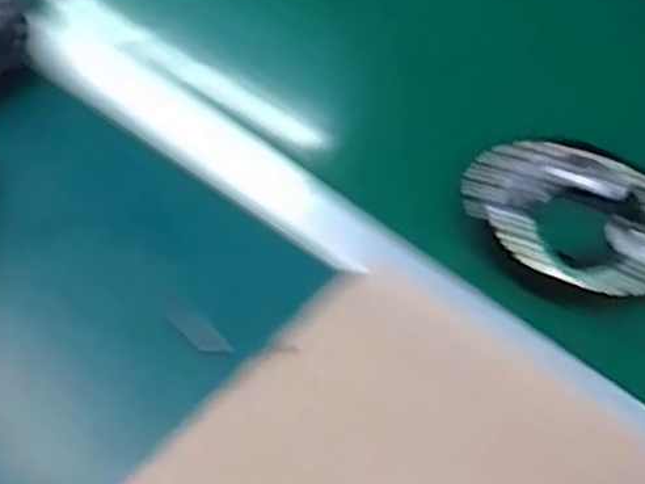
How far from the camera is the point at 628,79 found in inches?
40.66

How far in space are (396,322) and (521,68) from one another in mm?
549

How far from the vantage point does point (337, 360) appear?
1.702ft

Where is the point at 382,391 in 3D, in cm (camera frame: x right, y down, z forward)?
(3.7, 9.6, 51.3)

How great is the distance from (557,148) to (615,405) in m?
0.185

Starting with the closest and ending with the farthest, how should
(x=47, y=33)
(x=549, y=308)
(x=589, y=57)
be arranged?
(x=549, y=308), (x=47, y=33), (x=589, y=57)

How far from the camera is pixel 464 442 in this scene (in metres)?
0.499

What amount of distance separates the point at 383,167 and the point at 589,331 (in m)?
0.520

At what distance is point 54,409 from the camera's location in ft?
1.697

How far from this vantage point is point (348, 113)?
100.2 cm

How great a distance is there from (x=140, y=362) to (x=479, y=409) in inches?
8.81

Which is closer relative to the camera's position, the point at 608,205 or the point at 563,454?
the point at 563,454

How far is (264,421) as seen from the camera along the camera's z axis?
510 mm

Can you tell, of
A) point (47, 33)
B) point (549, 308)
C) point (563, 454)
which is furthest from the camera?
point (47, 33)

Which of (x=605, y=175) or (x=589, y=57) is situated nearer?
(x=605, y=175)

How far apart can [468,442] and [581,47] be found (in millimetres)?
613

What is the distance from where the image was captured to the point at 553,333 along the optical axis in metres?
0.520

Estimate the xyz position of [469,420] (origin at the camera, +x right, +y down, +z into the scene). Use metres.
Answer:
(0.090, 0.111, 0.500)

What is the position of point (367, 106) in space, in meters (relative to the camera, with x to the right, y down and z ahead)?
(0.052, -0.160, 0.997)

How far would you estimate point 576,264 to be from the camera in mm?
497

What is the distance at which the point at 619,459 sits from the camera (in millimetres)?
469

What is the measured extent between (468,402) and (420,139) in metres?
0.542

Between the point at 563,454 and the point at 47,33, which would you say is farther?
the point at 47,33
